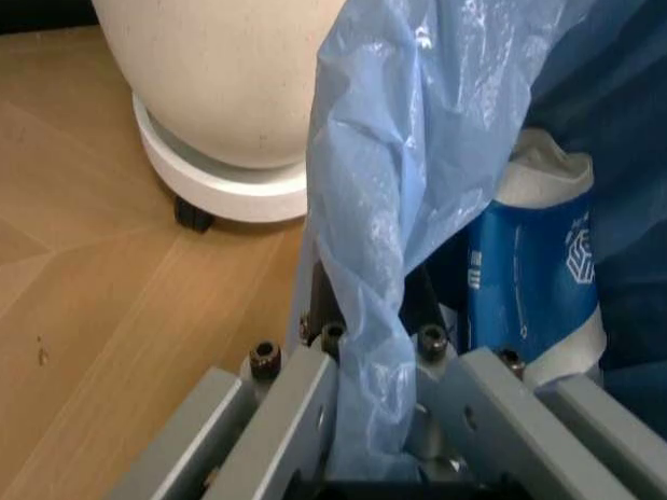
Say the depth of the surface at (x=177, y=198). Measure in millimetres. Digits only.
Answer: 549
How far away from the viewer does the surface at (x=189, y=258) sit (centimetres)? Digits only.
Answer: 54.2
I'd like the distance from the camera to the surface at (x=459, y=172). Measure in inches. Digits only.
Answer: 4.5
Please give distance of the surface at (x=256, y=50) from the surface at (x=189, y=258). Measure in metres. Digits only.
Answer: 0.298
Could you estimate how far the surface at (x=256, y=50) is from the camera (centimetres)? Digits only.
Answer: 33.7
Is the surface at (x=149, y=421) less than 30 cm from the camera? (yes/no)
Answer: no
